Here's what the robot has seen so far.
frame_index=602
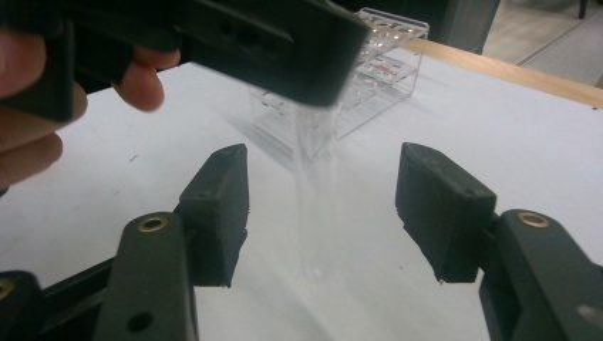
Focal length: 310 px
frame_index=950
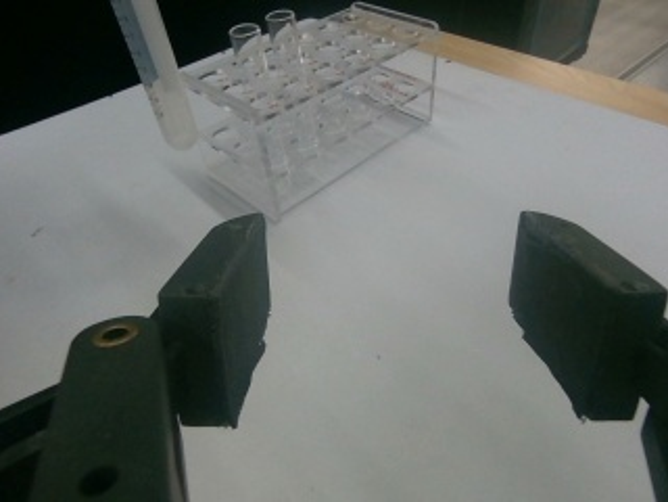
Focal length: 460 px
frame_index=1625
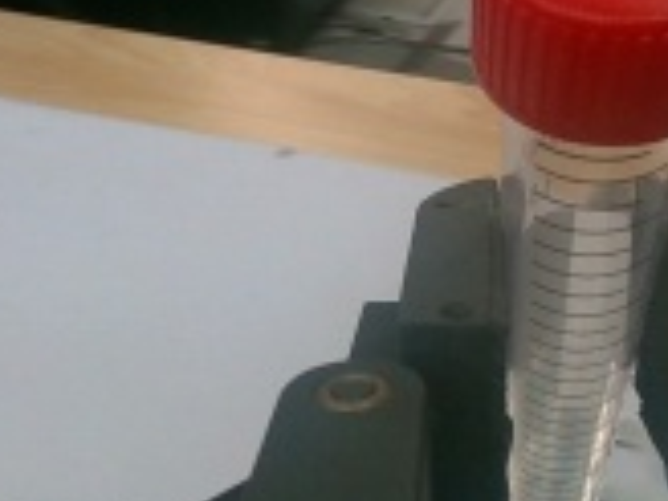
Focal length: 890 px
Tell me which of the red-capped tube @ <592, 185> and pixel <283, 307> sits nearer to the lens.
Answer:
red-capped tube @ <592, 185>
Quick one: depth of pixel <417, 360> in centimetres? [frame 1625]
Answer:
7.9
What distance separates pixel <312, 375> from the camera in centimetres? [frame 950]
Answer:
20.5
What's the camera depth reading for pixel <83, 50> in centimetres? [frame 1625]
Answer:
53.9
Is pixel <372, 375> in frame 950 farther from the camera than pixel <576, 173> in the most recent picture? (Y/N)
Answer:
Y
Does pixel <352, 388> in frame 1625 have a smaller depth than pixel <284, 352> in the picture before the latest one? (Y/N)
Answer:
Y
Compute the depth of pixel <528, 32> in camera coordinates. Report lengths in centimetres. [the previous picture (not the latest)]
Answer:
136.0
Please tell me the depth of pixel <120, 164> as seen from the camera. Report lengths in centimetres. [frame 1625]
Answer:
41.8
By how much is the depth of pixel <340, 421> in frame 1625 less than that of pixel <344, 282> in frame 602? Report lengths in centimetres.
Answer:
11.1
